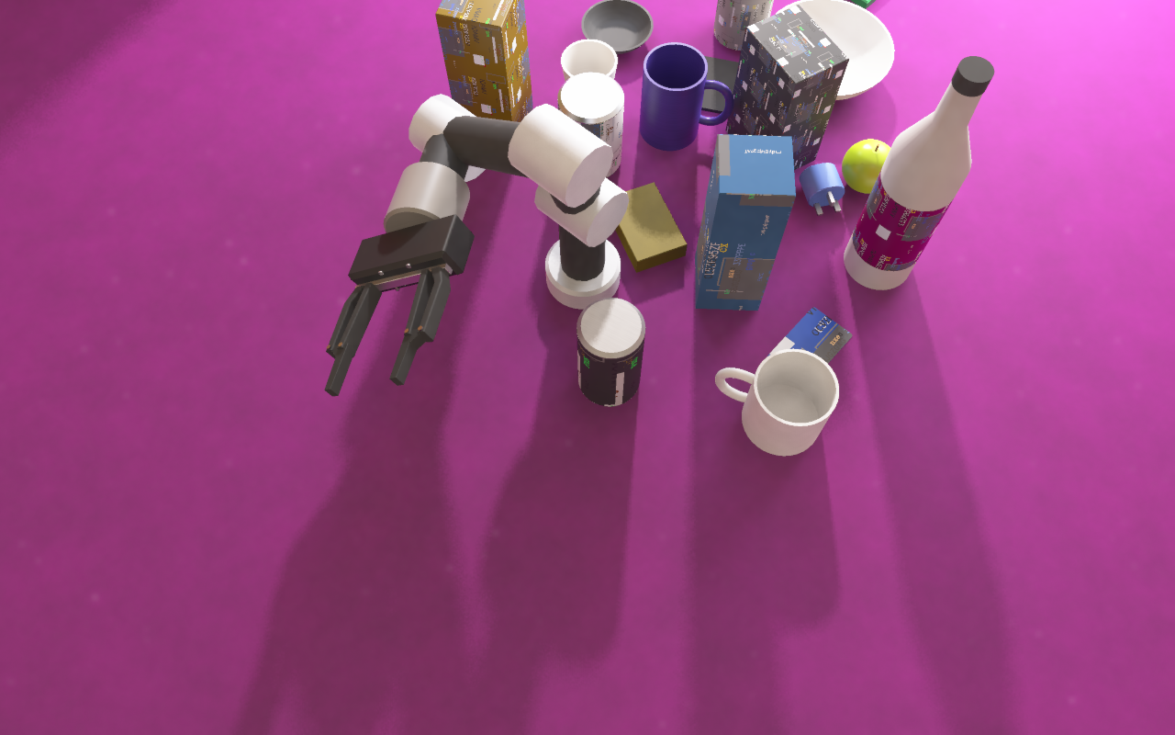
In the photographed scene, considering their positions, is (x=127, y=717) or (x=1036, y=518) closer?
(x=127, y=717)

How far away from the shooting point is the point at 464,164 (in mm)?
933

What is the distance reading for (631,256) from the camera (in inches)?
40.92

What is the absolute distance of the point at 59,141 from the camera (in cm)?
112.9

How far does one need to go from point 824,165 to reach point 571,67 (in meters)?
0.32

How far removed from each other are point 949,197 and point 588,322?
36.8cm

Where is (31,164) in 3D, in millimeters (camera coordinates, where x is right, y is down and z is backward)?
(-674, -246, -1114)

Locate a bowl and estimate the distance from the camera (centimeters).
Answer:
[618,24], 120.5 centimeters

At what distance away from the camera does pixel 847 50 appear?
118.0 centimetres

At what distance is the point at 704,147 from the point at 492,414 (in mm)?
429

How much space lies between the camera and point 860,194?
42.88 inches

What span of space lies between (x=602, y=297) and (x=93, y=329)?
1.851 ft

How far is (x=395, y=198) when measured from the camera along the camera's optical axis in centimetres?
88.3

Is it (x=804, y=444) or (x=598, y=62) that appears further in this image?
(x=598, y=62)

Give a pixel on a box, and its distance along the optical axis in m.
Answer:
(486, 56), 0.984 m

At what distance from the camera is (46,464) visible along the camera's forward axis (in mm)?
946

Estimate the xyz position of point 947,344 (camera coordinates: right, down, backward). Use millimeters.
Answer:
(393, -26, -1002)

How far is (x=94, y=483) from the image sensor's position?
3.072 ft
